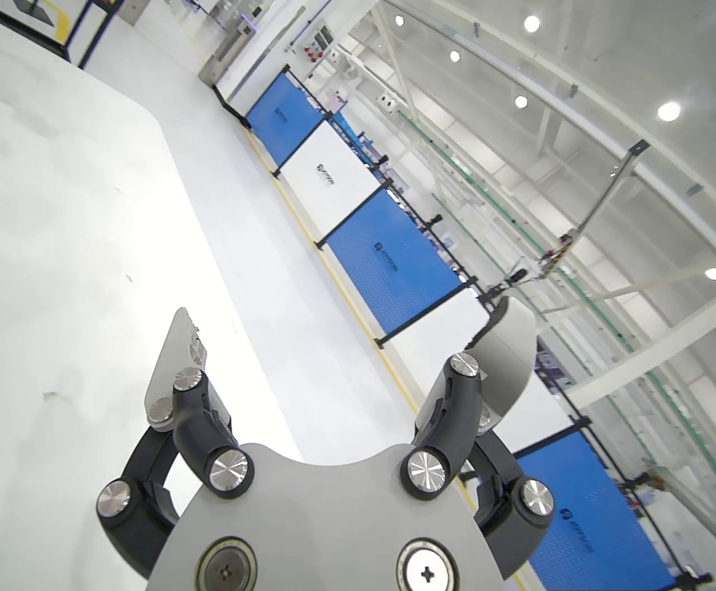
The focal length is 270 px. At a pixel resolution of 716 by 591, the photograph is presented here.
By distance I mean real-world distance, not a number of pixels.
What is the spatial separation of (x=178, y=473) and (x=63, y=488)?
8.4cm

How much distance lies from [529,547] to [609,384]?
2.54m

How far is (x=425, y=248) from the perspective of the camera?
2404 mm

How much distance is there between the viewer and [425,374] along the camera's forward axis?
2329mm

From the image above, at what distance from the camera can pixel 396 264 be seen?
2.50 m

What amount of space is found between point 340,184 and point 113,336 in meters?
2.80

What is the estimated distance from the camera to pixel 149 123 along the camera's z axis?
58.0 centimetres

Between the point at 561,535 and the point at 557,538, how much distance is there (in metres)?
0.03

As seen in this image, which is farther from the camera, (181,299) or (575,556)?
(575,556)

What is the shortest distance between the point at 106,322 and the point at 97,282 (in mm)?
52

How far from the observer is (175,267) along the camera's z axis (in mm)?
392

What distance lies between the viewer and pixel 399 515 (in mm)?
51

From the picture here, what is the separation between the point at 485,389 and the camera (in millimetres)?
83

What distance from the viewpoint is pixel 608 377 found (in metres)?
1.69

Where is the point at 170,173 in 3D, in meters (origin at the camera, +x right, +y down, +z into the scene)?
(-0.334, -0.226, 0.522)

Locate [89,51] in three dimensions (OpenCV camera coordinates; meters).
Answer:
(-0.851, -0.818, 0.824)

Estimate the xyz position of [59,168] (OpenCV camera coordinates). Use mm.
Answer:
(-371, -160, 335)

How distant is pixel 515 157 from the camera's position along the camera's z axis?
3.84m

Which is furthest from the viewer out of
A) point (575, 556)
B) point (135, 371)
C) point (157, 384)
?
point (575, 556)

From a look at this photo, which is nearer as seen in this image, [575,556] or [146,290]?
[146,290]

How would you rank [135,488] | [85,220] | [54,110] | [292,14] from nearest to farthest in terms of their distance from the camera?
[135,488]
[85,220]
[54,110]
[292,14]

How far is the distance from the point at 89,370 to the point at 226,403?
137 mm
